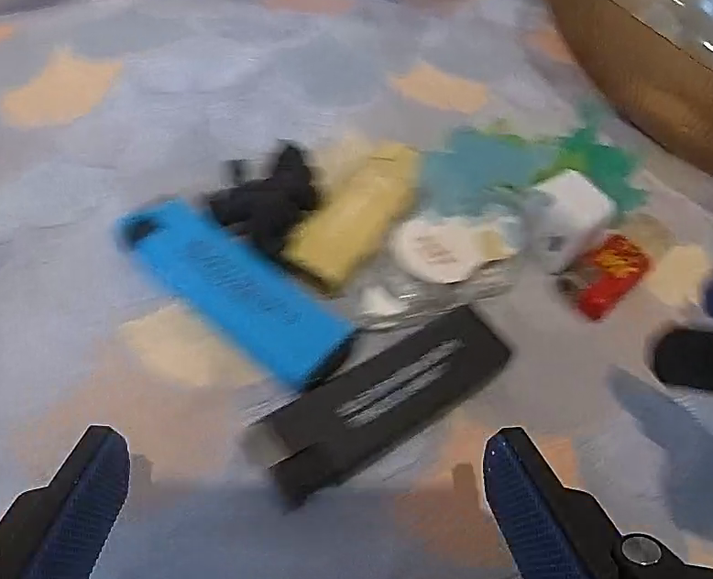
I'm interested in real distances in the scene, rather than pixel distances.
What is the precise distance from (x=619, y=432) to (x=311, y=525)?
0.10 meters

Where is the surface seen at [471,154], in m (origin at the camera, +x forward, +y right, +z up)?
(0.186, 0.040, 0.046)

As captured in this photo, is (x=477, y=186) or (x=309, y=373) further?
(x=477, y=186)

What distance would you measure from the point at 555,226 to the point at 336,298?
84mm

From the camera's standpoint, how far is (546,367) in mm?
177

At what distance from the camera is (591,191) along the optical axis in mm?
200

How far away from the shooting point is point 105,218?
0.18 m

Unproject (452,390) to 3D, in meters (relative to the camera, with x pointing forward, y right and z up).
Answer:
(0.151, 0.026, -0.028)

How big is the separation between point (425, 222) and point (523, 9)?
0.890 ft

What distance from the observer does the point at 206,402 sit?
0.14 metres

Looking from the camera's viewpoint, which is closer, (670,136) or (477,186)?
(477,186)

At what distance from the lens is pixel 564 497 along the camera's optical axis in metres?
0.09

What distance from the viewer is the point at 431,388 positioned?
15.0cm

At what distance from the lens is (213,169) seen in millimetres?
202

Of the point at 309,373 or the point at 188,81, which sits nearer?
the point at 309,373

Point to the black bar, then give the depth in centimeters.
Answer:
[381, 393], 14.5 centimeters

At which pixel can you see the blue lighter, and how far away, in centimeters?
[235,301], 15.5 centimeters

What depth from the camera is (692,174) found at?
0.937 ft
